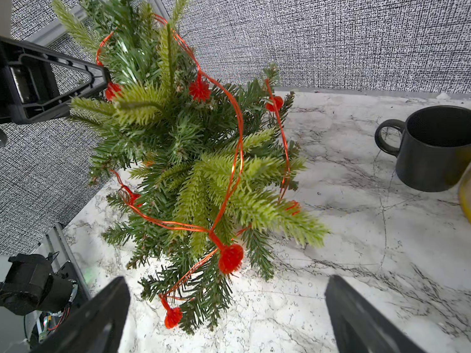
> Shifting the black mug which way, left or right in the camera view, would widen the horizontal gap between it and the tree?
right
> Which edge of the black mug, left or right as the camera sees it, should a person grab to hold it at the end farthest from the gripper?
right
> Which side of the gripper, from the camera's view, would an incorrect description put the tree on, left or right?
right
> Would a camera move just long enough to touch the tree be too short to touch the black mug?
yes
